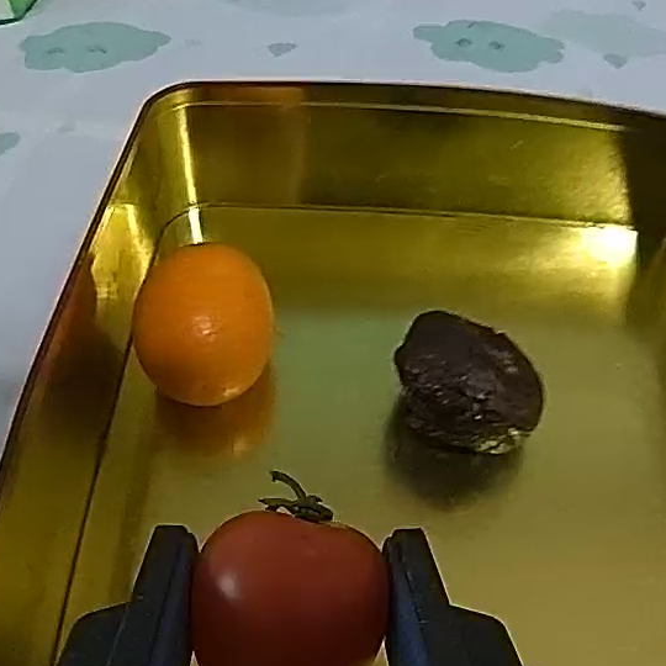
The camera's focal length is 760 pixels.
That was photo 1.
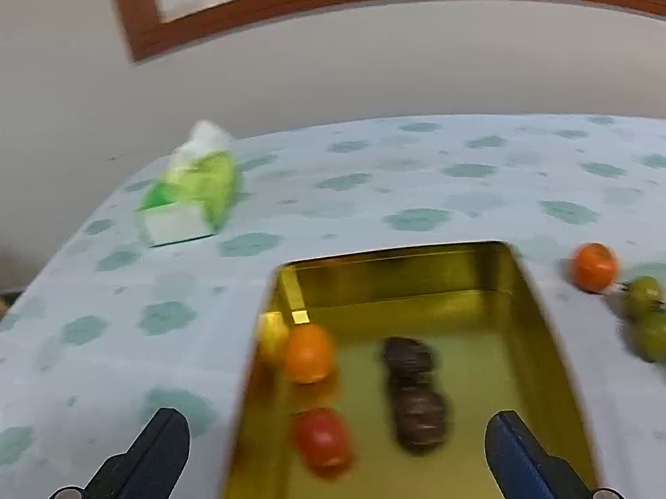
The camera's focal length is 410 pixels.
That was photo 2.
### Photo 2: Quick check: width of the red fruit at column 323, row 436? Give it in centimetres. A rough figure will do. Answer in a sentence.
A grasp on the red fruit at column 323, row 436 requires a jaw opening of about 3 centimeters.

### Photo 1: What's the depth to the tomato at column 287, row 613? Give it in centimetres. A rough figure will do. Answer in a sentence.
The tomato at column 287, row 613 sits 10 centimeters from the camera.

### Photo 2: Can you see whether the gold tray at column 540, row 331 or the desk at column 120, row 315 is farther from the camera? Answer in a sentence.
Of the two, the gold tray at column 540, row 331 and the desk at column 120, row 315, the farther is the desk.

